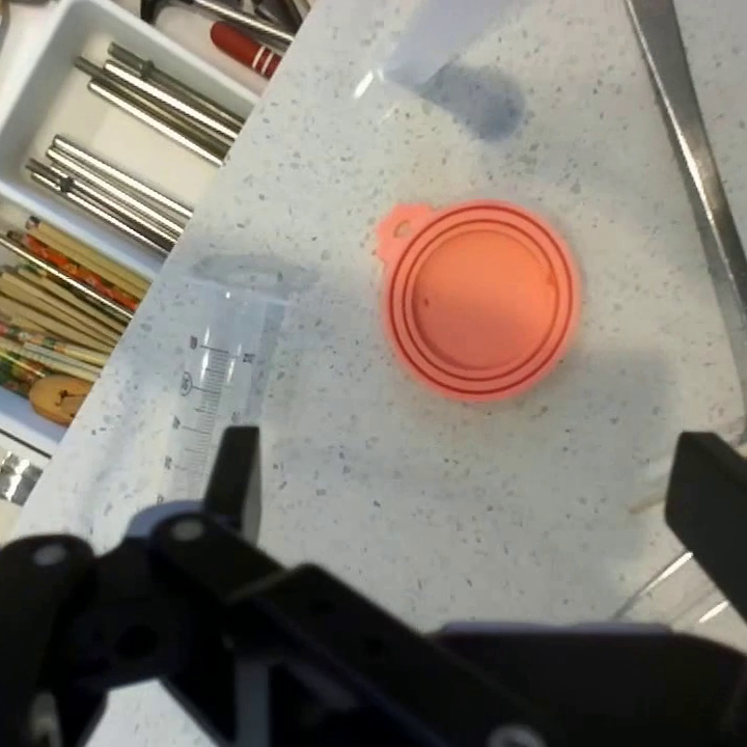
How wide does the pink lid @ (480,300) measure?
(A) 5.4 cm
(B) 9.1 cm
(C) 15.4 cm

(B)

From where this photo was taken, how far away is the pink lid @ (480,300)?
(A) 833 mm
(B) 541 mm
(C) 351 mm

(C)

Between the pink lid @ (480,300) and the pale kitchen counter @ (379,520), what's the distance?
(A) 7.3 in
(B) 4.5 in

(B)

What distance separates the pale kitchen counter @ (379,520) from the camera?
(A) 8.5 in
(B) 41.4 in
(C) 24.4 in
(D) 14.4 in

(D)

